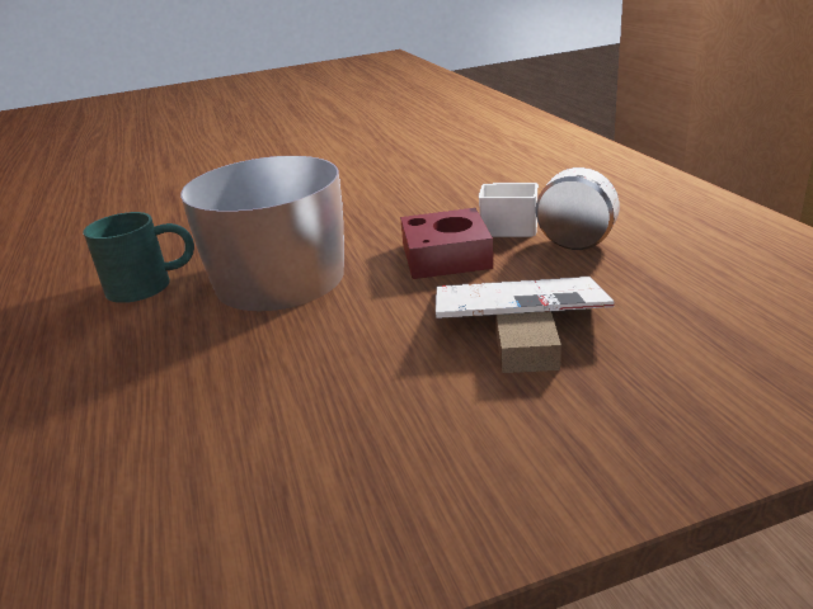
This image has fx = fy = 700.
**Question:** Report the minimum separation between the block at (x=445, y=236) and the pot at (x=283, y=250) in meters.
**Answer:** 0.066

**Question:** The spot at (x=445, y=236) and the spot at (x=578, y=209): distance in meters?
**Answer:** 0.144

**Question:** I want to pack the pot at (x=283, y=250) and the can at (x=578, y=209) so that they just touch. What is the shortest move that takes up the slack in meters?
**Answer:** 0.211

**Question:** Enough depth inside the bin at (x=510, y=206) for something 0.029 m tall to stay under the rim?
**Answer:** yes

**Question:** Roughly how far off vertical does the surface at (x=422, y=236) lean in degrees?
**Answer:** 89

